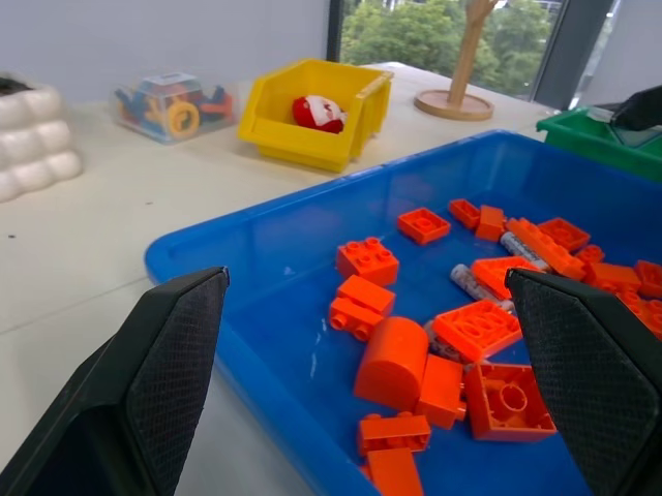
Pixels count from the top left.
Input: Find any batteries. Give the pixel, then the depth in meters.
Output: [475, 286], 0.271 m
